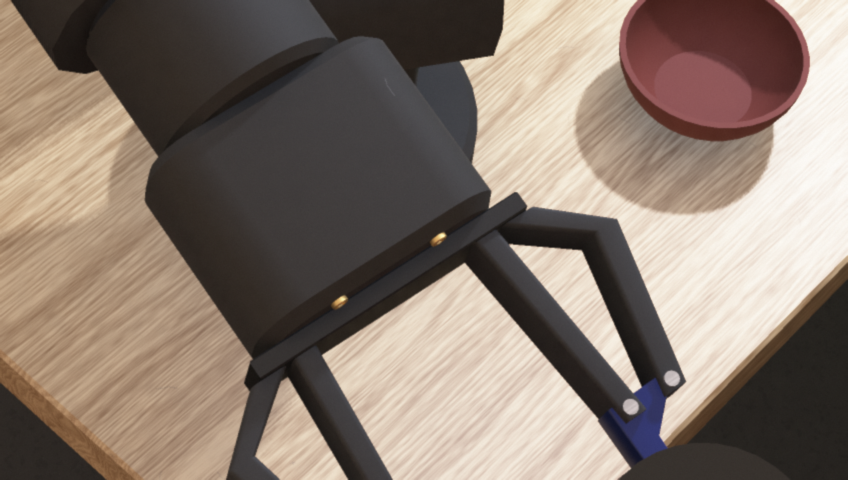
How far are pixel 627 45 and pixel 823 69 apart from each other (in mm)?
102

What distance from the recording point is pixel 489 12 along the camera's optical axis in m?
0.83

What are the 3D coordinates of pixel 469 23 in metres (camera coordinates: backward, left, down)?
(-0.831, -0.018, -0.084)

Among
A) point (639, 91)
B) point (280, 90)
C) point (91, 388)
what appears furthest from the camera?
point (639, 91)

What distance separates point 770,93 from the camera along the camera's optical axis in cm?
99.5

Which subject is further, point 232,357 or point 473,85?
point 473,85

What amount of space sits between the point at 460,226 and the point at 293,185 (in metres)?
0.05

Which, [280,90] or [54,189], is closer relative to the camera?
[280,90]

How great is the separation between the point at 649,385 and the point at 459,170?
0.08 m

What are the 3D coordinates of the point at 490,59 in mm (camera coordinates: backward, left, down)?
(-1007, -31, -85)

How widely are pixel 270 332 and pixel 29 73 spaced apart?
0.43 meters

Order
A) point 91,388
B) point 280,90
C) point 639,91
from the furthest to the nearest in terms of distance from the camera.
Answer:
point 639,91
point 91,388
point 280,90

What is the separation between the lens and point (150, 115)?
60.5 centimetres

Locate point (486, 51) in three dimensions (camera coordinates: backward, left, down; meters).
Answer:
(-0.854, -0.025, -0.075)

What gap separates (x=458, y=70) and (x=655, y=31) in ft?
0.35

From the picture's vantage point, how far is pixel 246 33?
23.44 inches

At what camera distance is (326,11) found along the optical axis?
809 millimetres

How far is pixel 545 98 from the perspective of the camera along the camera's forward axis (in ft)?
3.27

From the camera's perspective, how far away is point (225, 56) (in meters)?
0.59

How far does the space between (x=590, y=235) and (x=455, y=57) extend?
247 millimetres

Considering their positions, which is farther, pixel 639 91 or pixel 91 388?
pixel 639 91

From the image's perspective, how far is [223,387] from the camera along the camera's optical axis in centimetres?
90.0

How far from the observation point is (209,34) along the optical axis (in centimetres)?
59.4
